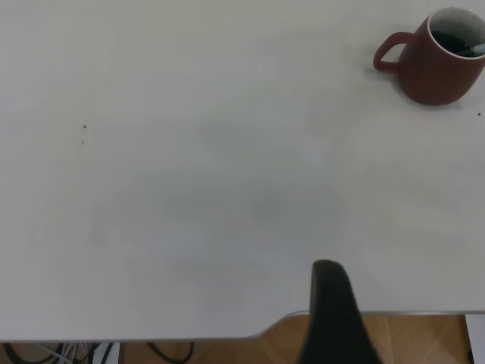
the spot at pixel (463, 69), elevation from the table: 75 millimetres
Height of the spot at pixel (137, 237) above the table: 0 millimetres
